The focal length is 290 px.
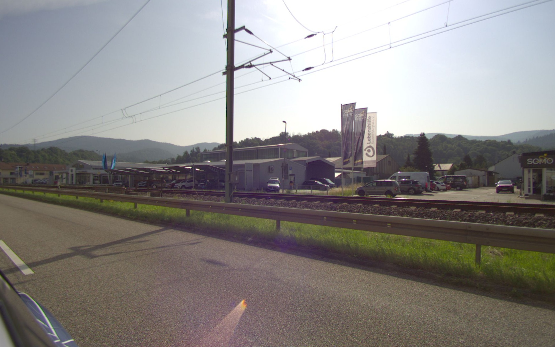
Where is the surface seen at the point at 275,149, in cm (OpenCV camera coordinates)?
(54, -439, 5597)

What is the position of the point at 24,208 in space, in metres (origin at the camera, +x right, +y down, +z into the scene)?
(-13.22, 1.85, 15.35)

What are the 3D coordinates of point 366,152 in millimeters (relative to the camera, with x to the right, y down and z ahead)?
(10312, -2149, 32026)

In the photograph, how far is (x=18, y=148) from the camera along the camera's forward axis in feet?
185

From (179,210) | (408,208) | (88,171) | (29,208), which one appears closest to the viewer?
(408,208)

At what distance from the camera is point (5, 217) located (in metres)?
11.7

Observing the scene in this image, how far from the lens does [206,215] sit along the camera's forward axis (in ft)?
32.5

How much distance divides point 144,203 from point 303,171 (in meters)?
41.3

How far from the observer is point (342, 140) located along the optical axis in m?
28.7

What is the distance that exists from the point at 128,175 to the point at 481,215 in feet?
198

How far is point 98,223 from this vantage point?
971cm

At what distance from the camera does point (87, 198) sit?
17.9m

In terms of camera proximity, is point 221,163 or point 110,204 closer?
point 110,204

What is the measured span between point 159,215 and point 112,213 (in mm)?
3349

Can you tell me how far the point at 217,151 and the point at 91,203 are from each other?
5274 cm

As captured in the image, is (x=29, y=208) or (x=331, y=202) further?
(x=29, y=208)

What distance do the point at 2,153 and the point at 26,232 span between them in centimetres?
6448

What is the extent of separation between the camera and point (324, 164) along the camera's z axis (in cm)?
6258

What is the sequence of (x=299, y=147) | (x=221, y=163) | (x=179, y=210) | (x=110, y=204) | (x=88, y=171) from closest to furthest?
(x=179, y=210)
(x=110, y=204)
(x=221, y=163)
(x=299, y=147)
(x=88, y=171)

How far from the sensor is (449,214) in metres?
8.19

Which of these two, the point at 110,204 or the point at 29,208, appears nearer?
the point at 110,204

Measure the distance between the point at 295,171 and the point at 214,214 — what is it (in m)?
39.6

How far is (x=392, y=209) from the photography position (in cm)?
932
